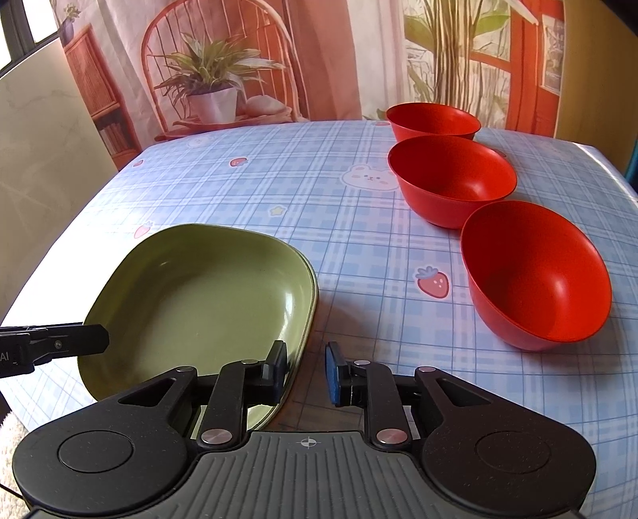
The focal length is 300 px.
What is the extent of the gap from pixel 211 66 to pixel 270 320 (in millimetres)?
625

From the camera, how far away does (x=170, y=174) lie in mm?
428

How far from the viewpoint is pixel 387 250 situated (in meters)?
0.24

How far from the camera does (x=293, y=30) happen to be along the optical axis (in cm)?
41.9

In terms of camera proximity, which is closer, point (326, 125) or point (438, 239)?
point (438, 239)

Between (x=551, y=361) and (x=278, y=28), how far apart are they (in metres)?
0.64

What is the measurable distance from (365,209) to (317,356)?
15.8cm

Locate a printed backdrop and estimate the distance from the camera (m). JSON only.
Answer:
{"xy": [279, 59], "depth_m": 0.475}

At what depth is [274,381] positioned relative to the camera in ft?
0.30

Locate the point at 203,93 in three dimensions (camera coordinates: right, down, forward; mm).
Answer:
(-243, -434, 572)

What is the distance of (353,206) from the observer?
28.9 centimetres

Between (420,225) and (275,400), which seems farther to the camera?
(420,225)

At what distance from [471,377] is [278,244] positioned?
0.495ft

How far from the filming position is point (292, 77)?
19.99 inches

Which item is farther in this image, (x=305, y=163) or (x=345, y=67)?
(x=345, y=67)

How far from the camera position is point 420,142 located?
264 millimetres

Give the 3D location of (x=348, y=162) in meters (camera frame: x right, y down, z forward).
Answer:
(0.052, -0.144, 0.347)

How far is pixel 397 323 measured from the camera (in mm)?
201
